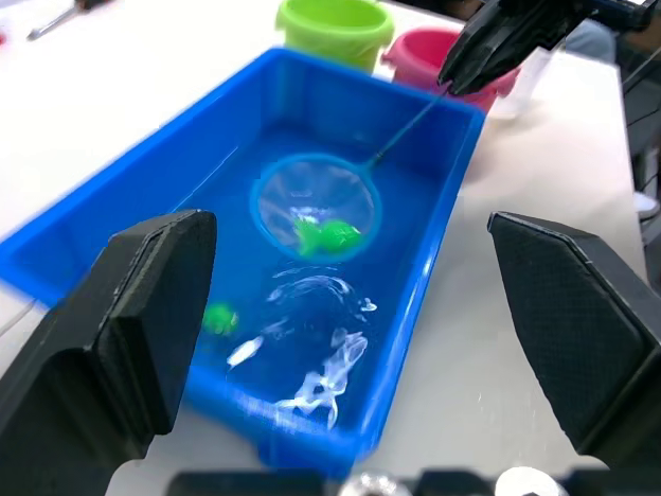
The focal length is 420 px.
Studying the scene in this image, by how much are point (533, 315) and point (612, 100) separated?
648 millimetres

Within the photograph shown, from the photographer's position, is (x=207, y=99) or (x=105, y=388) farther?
(x=207, y=99)

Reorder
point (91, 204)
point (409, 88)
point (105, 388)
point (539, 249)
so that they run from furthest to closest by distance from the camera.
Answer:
1. point (409, 88)
2. point (91, 204)
3. point (539, 249)
4. point (105, 388)

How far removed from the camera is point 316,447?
0.16 metres

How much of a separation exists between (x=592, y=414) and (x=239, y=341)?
197 millimetres

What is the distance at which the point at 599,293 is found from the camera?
64 millimetres

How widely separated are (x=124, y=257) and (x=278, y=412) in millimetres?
119

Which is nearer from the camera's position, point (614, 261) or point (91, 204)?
point (614, 261)

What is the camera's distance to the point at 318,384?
226mm

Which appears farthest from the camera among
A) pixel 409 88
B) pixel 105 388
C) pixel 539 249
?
pixel 409 88

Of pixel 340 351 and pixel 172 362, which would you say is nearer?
pixel 172 362

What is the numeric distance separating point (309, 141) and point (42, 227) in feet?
0.79

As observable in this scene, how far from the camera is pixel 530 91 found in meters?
0.47

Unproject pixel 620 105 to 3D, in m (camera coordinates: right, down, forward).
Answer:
(0.397, -0.195, 0.568)

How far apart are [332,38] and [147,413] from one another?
1.297 ft

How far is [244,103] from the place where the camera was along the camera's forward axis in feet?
1.13

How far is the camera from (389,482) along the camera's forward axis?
0.05 m

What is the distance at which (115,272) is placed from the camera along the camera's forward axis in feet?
0.21

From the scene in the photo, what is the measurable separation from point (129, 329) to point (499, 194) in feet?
1.26

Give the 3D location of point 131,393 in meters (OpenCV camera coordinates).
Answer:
(-0.030, 0.022, 0.062)

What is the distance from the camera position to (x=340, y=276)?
269 millimetres

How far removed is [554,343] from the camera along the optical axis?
74 millimetres

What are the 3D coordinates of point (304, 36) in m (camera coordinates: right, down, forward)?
(-0.025, -0.202, 0.397)
